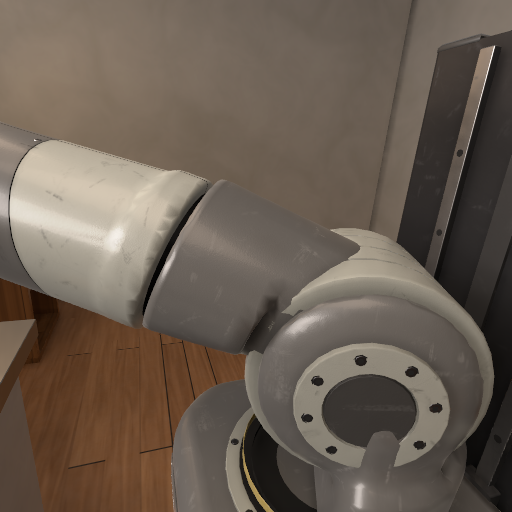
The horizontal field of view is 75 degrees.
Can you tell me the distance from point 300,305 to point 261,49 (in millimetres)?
2777

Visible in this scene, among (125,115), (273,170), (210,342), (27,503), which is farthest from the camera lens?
(273,170)

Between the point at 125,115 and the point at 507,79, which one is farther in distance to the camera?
the point at 125,115

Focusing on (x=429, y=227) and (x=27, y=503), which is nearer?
(x=429, y=227)

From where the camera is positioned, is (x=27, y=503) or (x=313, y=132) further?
(x=313, y=132)

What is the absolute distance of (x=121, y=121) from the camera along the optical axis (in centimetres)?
233.4

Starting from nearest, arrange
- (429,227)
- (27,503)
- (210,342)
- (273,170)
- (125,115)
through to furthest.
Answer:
(210,342) < (429,227) < (27,503) < (125,115) < (273,170)

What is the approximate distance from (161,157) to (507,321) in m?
2.553

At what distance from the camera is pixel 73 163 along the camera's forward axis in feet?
0.579

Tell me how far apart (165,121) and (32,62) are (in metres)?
0.841

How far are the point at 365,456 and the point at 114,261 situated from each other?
15.2 centimetres

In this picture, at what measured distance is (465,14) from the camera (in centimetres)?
228.8

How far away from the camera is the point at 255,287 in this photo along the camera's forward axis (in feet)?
0.510

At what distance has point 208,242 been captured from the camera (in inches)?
6.18

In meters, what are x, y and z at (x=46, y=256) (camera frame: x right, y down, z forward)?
(-0.105, 0.000, 0.167)

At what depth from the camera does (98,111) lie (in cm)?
227.1

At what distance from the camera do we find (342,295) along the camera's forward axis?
15.3 cm

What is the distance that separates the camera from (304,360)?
0.152m

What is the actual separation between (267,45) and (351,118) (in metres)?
0.916

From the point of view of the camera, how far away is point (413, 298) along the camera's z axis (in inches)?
5.86

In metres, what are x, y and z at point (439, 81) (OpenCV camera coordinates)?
(0.146, -0.138, 0.265)

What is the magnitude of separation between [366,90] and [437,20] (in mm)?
645

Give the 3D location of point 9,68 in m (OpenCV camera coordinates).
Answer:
(-1.513, -1.151, 2.052)
